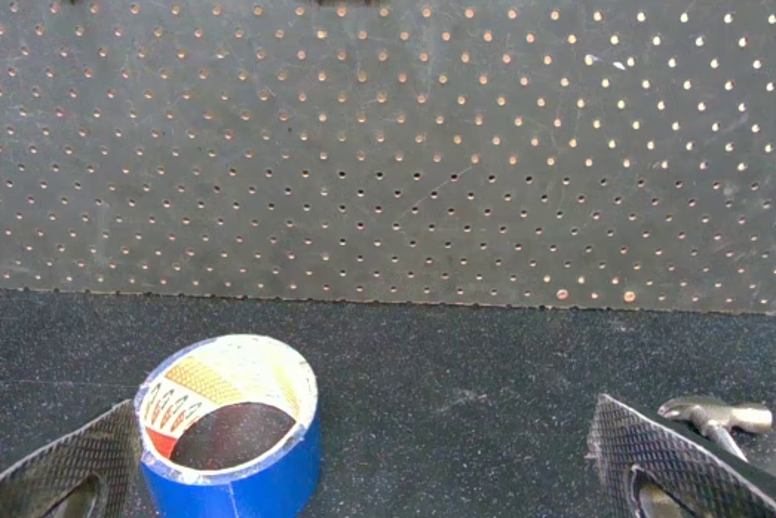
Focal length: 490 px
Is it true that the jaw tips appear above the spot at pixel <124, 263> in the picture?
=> No
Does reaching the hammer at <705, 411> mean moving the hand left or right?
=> Right
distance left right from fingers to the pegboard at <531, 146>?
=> Right: 10.5 cm
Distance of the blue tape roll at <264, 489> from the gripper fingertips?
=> 13.9 cm
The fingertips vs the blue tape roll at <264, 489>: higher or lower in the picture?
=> Higher
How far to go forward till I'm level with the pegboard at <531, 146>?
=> 24.4 cm
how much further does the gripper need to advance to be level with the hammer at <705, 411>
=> 12.8 cm
